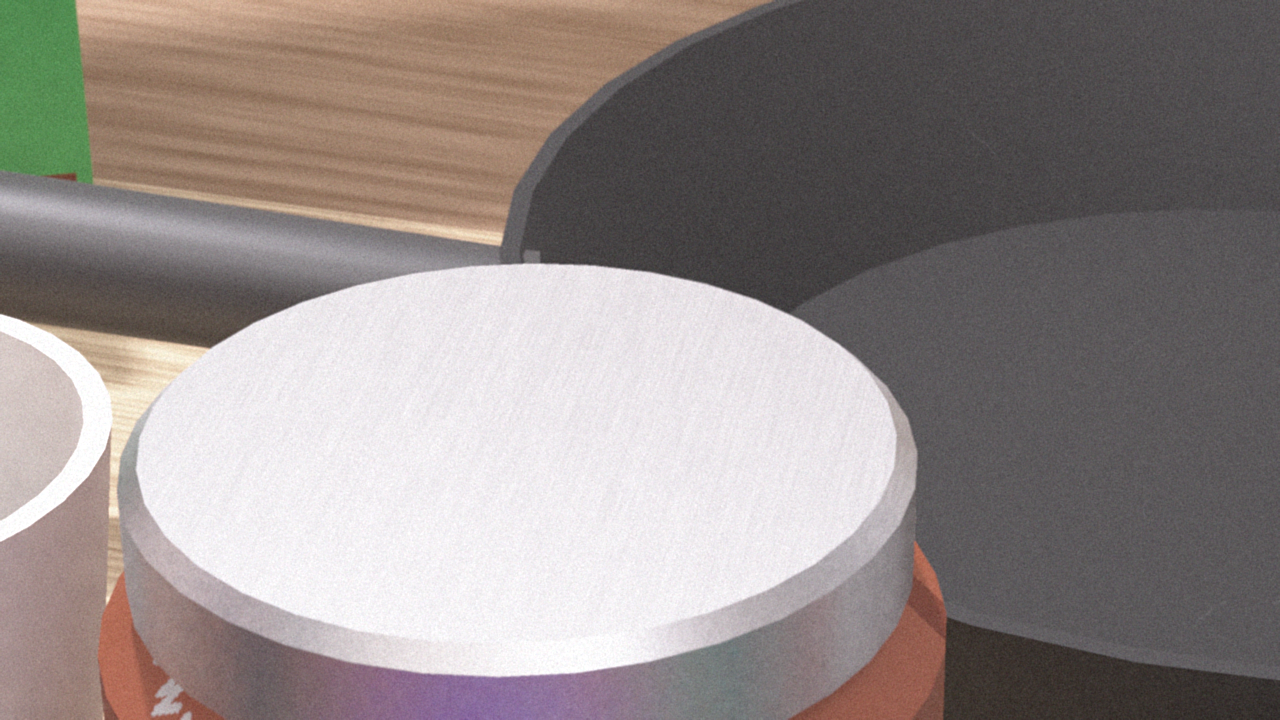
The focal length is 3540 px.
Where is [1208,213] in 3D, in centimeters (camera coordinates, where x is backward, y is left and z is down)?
(-62.5, -10.0, -2.6)

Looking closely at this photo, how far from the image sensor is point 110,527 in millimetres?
544

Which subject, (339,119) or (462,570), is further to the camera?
(339,119)

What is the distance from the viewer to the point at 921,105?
2.023 feet

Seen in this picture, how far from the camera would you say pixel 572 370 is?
0.345m

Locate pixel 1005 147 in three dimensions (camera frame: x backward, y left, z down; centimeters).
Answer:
(-62.2, -6.4, -3.7)

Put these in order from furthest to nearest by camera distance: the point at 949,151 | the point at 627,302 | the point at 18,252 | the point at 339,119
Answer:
the point at 339,119, the point at 949,151, the point at 18,252, the point at 627,302

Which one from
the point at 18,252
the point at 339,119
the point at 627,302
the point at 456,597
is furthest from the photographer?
the point at 339,119

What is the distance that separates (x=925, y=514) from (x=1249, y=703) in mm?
113

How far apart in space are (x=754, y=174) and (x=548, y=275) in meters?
0.235

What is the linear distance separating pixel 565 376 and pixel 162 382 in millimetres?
250

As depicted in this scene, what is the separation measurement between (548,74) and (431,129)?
0.109ft

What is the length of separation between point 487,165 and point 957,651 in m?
0.238

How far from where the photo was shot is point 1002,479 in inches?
21.46

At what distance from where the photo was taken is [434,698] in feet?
0.997

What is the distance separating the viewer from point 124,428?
1.873ft

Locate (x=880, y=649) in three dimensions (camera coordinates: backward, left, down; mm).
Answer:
(-329, -22, 27)

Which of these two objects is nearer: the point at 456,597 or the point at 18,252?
the point at 456,597

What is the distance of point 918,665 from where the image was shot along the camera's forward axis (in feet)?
1.090

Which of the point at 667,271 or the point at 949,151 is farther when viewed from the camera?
the point at 949,151

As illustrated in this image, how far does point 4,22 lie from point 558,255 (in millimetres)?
111

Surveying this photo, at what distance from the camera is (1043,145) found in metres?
0.624

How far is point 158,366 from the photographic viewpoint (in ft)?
1.933
